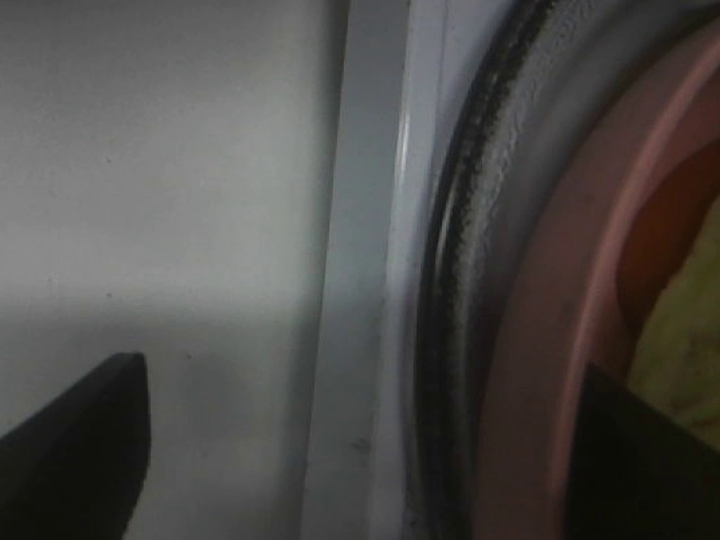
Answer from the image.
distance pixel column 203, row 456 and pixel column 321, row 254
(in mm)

57mm

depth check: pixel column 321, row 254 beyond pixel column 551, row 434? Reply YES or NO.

YES

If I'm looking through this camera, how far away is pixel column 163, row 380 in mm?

158mm

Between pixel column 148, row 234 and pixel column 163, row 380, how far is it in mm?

34mm

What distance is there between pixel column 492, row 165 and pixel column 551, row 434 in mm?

54mm

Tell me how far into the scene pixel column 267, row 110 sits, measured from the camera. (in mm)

167mm

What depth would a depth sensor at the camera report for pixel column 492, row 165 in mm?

132mm

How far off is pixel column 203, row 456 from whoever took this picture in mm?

163mm

